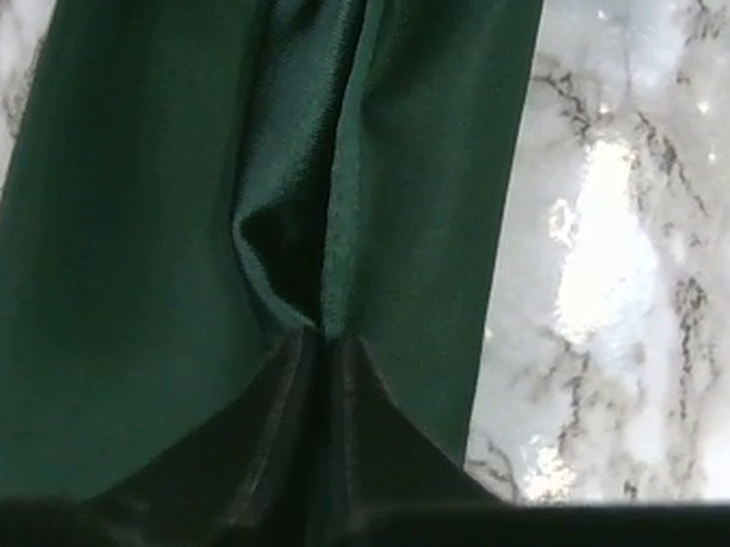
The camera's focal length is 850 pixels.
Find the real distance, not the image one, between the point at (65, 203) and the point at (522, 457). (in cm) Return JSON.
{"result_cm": 10.9}
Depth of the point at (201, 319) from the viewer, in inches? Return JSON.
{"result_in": 6.7}
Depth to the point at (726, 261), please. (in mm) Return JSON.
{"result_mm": 175}
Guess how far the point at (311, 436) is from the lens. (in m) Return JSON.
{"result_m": 0.105}
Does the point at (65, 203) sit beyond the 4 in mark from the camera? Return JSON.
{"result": true}
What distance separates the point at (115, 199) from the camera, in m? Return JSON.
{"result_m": 0.164}
